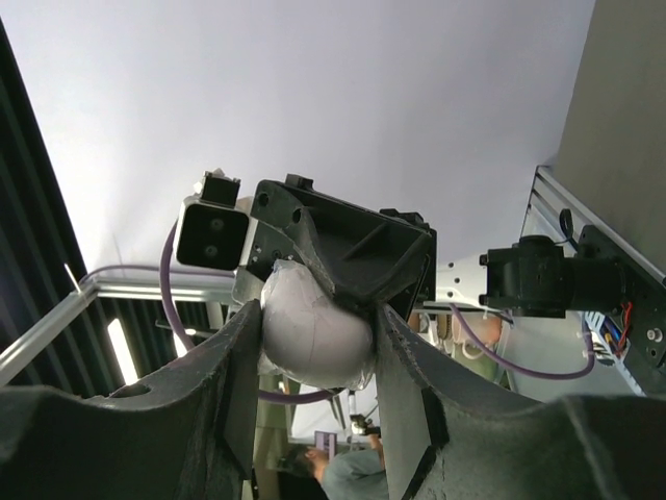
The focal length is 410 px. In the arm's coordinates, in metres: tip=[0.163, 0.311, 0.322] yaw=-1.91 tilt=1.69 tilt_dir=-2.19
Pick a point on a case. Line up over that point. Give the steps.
Case: at (313, 313)
Going straight down, the gripper lands: right of the picture
Offset right in the picture ≈ -0.012 m
Offset up in the picture ≈ -0.008 m
Picture right, in the arm's axes = (cos(yaw), sin(yaw)) = (cos(-1.91), sin(-1.91)) = (-0.333, -0.943)
Picture up, in the arm's axes = (-sin(yaw), cos(yaw)) = (0.943, -0.333)
Move = offset right × picture right + offset up × picture up = -0.012 × (-0.333, -0.943) + (-0.008) × (0.943, -0.333) = (-0.004, 0.014) m
Target = tip + move = (0.163, 0.311) + (-0.004, 0.014) = (0.159, 0.325) m
Distance to move = √((-0.004)² + 0.014²) = 0.015 m
Lined up already (within 0.02 m)? 0.015 < 0.02, so yes
